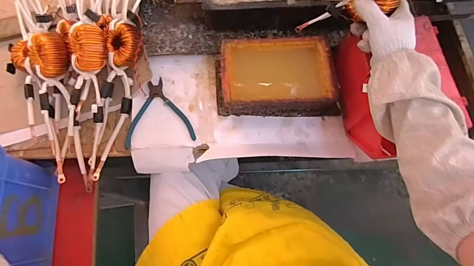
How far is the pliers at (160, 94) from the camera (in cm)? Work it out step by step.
Opposite edges: (160, 77), (126, 149)
Physical size across the view: about 15.2 cm
Apparent size = sqrt((160 - 126)^2 + (149 - 77)^2) = 80 px
Focal length: about 290 px
Depth = focal length * physical size / apparent size = 290 * 15.2 / 80 = 55.1 cm
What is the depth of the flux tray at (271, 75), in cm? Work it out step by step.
Opposite edges: (217, 80), (336, 76)
Physical size across the view: about 22.6 cm
Apparent size = sqrt((336 - 217)^2 + (80 - 76)^2) = 119 px
Depth = focal length * physical size / apparent size = 290 * 22.6 / 119 = 55.1 cm
